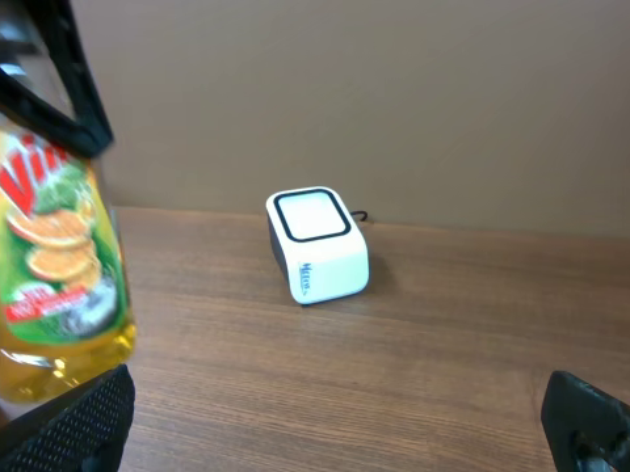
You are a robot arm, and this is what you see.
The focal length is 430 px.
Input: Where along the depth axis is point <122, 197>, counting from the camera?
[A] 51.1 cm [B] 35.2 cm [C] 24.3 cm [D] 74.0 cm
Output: D
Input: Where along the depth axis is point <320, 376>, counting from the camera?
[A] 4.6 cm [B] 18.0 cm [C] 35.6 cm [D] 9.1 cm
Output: C
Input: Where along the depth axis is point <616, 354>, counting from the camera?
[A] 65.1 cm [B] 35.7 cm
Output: B
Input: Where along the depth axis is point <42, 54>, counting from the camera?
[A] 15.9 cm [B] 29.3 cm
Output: A
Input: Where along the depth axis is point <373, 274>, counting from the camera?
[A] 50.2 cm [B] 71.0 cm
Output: A
